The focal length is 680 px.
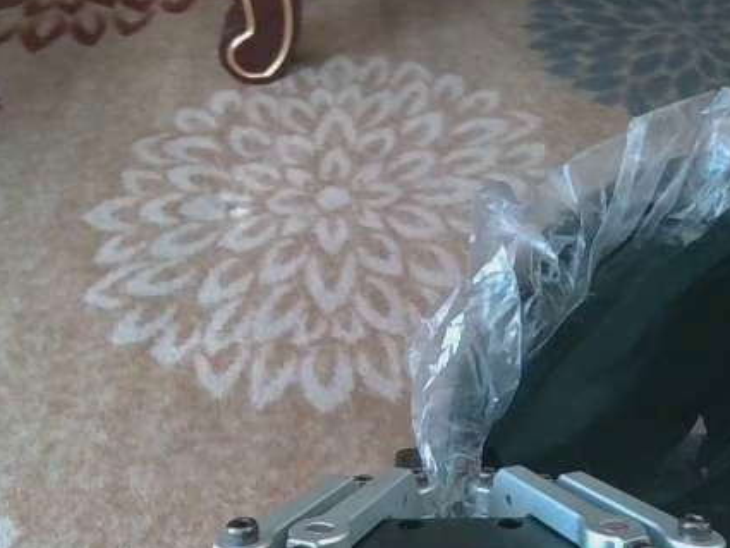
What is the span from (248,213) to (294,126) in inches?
4.98

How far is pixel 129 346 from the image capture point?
54.9cm

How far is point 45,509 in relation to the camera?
467 millimetres

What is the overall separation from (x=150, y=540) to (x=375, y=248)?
0.948ft

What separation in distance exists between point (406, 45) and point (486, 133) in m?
0.17

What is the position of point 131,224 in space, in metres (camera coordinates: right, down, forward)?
(-0.212, -0.045, 0.634)

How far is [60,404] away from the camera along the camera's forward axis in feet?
1.70

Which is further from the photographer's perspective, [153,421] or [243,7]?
[243,7]

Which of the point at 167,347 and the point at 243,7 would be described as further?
the point at 243,7

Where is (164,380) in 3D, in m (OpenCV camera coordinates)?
(-0.153, 0.082, 0.525)

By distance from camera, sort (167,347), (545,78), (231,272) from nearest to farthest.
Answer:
(167,347) < (231,272) < (545,78)

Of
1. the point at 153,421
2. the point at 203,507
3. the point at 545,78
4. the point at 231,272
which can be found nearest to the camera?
the point at 203,507

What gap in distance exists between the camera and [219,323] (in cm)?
55.5

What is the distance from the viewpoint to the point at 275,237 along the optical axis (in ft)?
2.00

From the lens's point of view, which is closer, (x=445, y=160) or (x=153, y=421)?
(x=153, y=421)

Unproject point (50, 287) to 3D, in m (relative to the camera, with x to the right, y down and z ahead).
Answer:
(-0.267, 0.012, 0.593)

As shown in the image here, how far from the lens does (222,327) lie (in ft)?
1.81

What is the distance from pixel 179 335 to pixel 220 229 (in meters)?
0.12

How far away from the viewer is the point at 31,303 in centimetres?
58.4

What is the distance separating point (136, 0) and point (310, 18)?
0.750ft

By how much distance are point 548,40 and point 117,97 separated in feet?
1.59

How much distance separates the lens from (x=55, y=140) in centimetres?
71.9

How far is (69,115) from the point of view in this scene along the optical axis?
743 millimetres
